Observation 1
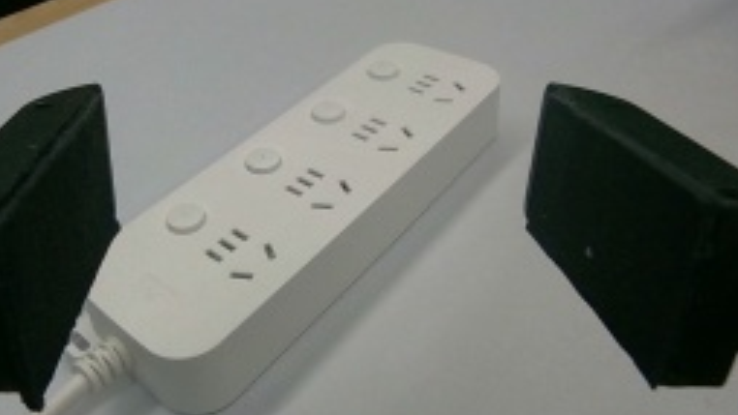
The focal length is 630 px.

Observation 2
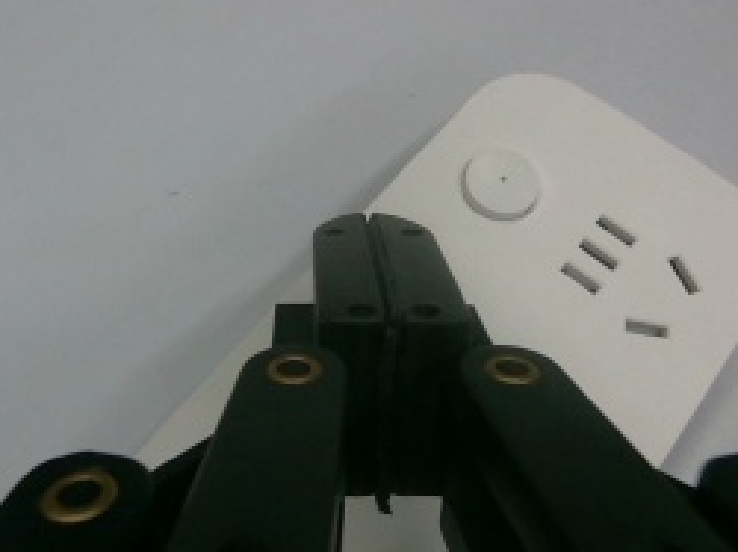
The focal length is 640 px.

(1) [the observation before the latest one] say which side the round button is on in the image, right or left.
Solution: Left.
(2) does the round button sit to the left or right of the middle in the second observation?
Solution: Right.
